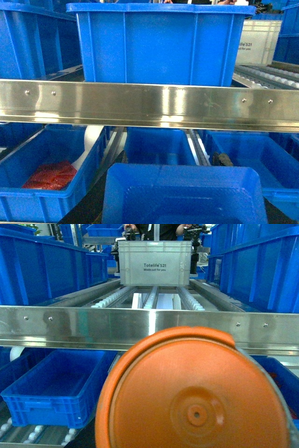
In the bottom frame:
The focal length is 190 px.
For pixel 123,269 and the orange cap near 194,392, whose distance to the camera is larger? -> Pixel 123,269 is the more distant one.
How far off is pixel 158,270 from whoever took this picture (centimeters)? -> Looks like 100.4 cm.
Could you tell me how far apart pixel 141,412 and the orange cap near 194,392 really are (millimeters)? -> The distance is about 24 mm.
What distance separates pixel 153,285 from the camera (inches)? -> Roughly 40.8 in from the viewpoint.
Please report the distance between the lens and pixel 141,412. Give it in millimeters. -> That's 78 mm.
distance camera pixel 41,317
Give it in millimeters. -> 411 mm.
